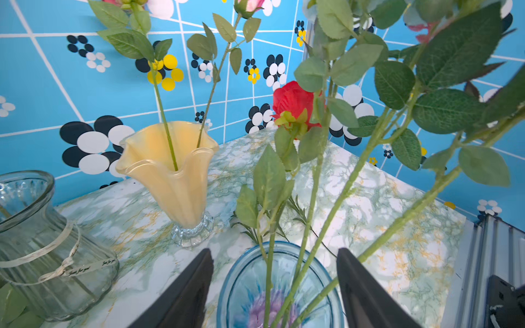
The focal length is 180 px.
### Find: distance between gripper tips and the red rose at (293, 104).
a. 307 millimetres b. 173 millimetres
b

